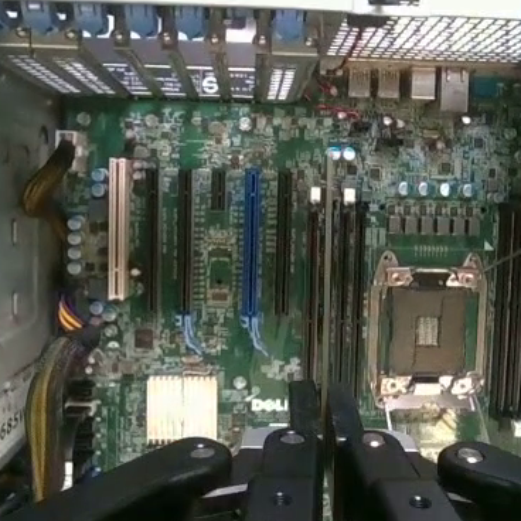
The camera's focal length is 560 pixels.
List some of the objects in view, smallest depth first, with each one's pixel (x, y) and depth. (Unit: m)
1. black cable bundle: [44, 405], 0.272 m
2. black cable bundle: [37, 201], 0.285 m
3. black memory slot: [218, 176], 0.344 m
4. black memory slot: [153, 187], 0.346 m
5. black memory slot: [184, 200], 0.347 m
6. black memory slot: [283, 200], 0.349 m
7. blue expansion slot: [252, 204], 0.349 m
8. black memory slot: [313, 215], 0.353 m
9. white heat sink: [177, 407], 0.355 m
10. black memory slot: [340, 272], 0.355 m
11. black memory slot: [358, 275], 0.355 m
12. black memory slot: [499, 363], 0.366 m

